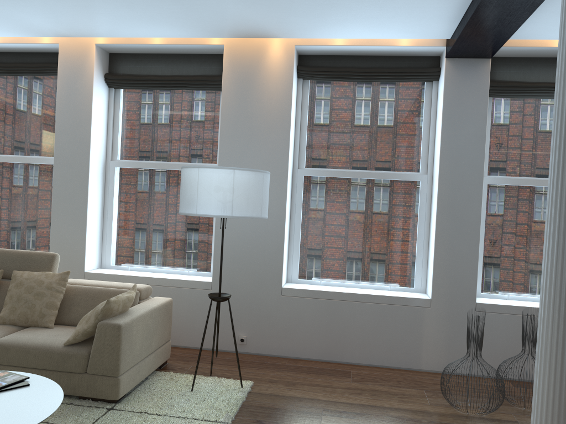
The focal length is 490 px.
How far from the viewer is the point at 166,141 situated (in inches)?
207

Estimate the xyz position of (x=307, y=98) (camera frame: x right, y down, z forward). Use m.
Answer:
(0.25, -1.17, 5.03)

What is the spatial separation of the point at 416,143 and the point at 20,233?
14.5ft

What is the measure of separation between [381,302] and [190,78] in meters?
2.94

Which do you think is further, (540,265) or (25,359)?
(540,265)

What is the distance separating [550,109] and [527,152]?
460 mm

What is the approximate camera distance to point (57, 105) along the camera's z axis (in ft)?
16.5

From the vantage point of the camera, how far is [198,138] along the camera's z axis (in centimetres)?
521

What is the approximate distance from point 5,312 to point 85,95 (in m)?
2.26

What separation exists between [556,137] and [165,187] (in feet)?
12.9

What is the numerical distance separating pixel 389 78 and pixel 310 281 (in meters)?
2.17

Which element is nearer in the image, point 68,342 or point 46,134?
point 68,342

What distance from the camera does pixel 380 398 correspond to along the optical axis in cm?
383

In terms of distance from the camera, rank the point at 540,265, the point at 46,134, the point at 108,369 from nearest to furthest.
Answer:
1. the point at 108,369
2. the point at 540,265
3. the point at 46,134

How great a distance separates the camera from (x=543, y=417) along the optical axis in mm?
2158

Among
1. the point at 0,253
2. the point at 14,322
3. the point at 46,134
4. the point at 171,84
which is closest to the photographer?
the point at 14,322

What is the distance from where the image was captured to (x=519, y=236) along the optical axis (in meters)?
4.72

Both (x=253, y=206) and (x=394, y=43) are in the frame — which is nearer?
(x=253, y=206)

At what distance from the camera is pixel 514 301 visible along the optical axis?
4614mm

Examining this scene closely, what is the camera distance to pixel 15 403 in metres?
2.46

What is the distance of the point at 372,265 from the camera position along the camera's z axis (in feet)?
16.2

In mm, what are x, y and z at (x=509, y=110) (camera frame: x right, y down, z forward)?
(2203, -990, 4758)

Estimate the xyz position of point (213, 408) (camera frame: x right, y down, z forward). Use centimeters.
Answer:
(-49, 138, 343)
